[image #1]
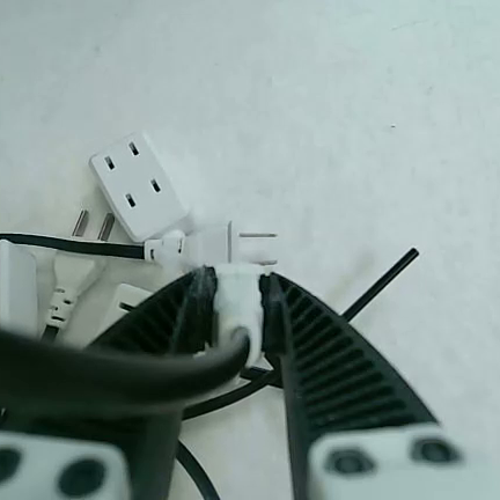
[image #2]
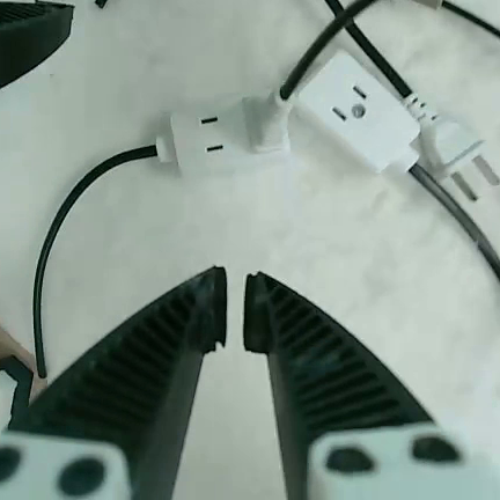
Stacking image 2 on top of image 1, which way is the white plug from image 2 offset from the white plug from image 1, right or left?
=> right
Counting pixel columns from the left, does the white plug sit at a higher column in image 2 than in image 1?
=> yes
